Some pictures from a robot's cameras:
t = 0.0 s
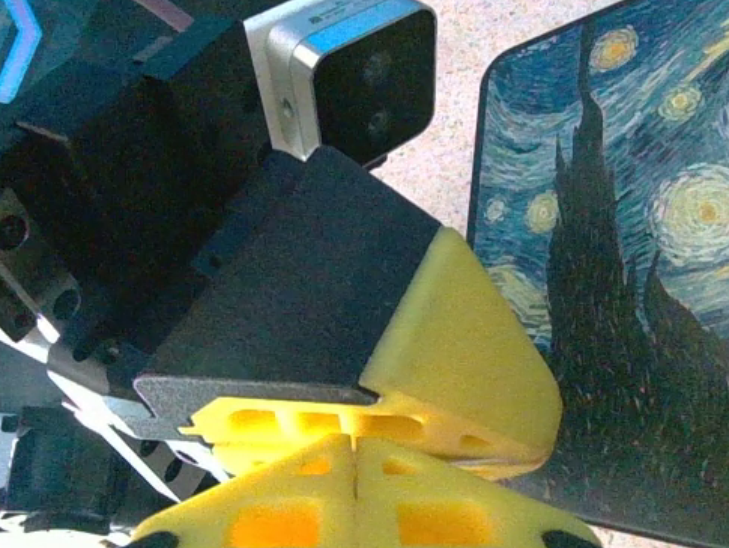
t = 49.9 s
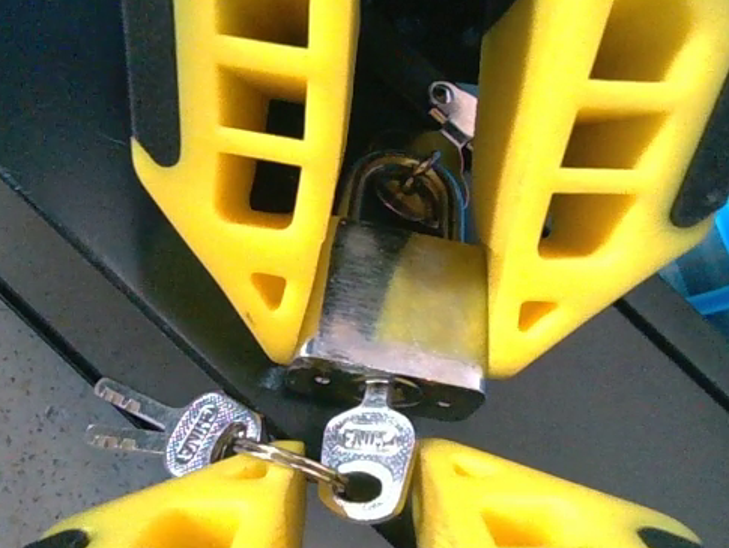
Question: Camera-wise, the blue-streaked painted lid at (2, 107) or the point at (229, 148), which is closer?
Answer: The point at (229, 148)

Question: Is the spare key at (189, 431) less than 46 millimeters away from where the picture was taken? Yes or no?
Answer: No

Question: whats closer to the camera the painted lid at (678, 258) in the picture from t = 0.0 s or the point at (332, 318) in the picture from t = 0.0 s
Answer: The point at (332, 318) in the picture from t = 0.0 s

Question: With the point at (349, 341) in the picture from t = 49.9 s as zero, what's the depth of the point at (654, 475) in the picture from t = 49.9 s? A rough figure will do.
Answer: 41 millimeters

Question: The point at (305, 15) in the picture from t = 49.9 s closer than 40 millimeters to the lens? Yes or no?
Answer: No

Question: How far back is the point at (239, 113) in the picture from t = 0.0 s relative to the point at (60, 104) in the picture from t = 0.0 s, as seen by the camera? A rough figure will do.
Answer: 26 millimeters

